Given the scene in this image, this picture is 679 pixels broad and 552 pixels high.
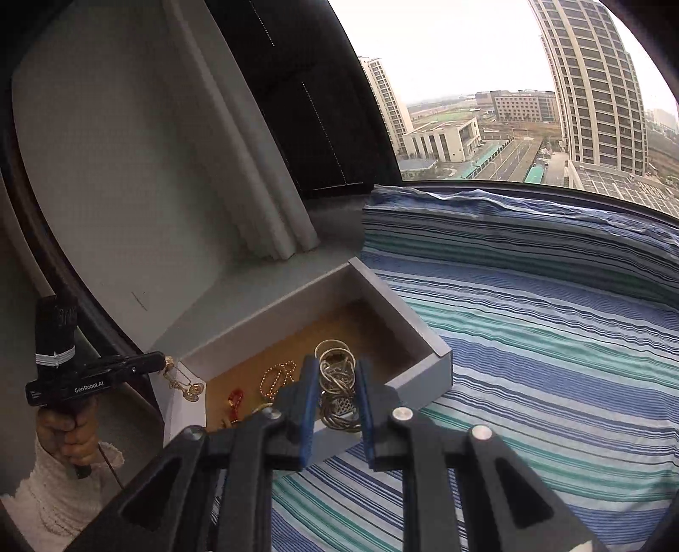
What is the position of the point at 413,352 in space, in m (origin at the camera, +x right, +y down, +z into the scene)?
(0.124, 0.095, 0.404)

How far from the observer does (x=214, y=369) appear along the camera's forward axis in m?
0.56

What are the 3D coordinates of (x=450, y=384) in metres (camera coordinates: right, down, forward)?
(0.171, 0.136, 0.348)

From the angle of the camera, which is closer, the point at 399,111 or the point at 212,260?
the point at 399,111

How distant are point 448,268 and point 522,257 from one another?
0.18 meters

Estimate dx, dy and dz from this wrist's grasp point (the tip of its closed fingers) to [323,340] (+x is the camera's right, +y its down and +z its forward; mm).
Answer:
(-28, 61, 407)

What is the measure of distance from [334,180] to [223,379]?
0.75 m

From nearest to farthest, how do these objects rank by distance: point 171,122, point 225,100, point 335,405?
point 335,405
point 225,100
point 171,122

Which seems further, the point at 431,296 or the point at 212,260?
the point at 212,260

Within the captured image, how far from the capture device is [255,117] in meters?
0.64

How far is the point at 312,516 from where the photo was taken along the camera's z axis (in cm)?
26.8

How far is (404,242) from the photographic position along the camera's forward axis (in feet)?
2.15

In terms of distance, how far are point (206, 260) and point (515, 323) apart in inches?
42.00

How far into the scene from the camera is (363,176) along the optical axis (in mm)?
793

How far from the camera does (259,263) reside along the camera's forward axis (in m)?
0.99

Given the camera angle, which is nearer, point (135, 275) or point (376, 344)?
point (376, 344)

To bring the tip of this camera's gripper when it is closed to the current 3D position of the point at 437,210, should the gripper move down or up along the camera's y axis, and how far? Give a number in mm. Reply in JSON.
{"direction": "up", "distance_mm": 230}

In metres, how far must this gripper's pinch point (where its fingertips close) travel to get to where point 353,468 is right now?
0.28

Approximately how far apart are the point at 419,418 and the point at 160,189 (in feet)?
3.52

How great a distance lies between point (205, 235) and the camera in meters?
0.95

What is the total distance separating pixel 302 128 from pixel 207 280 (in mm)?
716

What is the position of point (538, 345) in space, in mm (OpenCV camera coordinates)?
(337, 88, 334)

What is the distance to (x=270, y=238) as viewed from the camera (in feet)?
2.92

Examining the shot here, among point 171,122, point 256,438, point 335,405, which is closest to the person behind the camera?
point 256,438

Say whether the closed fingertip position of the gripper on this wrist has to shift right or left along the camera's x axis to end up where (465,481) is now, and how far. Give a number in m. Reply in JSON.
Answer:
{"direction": "right", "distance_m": 0.036}

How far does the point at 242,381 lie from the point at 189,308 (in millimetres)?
596

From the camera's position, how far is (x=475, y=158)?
552mm
